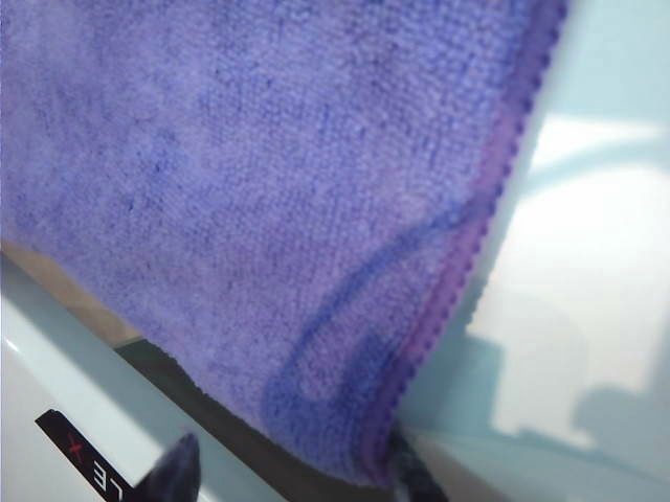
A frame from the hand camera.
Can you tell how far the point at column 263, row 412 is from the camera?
12.5 cm or so.
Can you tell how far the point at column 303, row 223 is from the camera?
10.5 cm or so.
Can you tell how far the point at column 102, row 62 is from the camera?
13.7 cm or so.
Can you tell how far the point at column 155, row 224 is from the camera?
13.2 cm or so.
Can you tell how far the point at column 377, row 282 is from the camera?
9.9 cm or so.
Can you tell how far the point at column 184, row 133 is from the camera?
12.3 cm or so.
